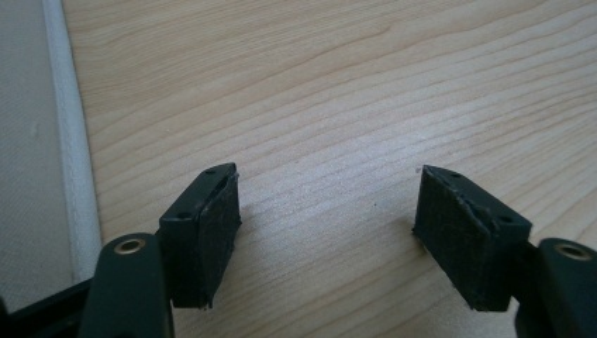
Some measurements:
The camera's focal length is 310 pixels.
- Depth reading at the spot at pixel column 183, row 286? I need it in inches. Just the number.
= 2.9
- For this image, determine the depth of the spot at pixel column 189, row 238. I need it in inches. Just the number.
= 2.7
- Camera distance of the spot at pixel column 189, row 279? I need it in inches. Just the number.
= 2.9
